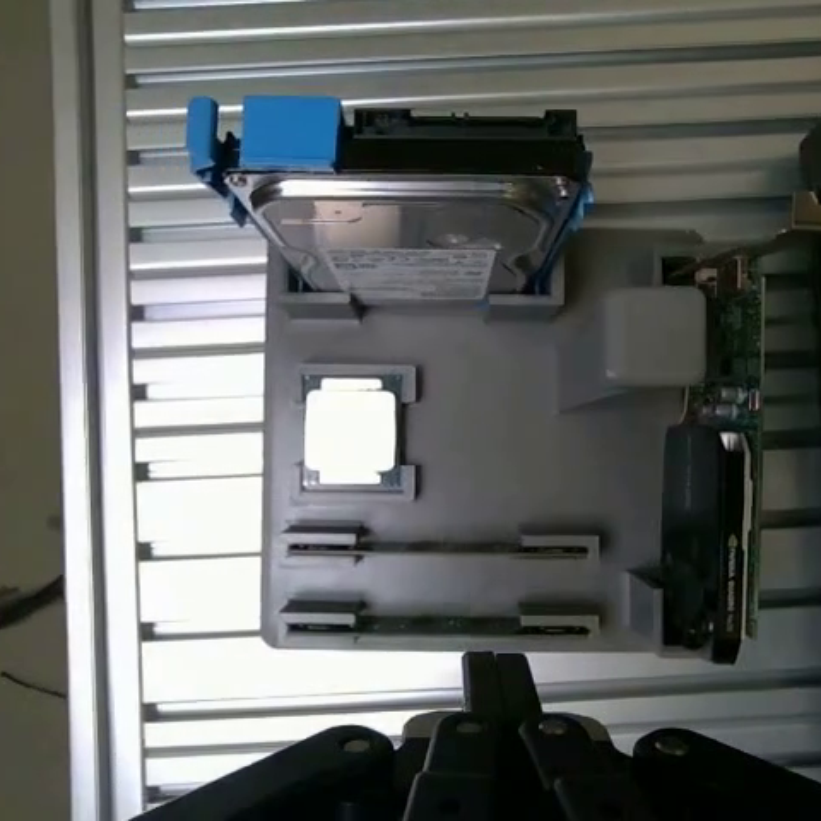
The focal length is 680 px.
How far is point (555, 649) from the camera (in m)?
0.325
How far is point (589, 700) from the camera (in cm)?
32.9
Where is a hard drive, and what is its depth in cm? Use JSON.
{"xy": [392, 206], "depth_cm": 19.5}
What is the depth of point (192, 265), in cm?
34.1
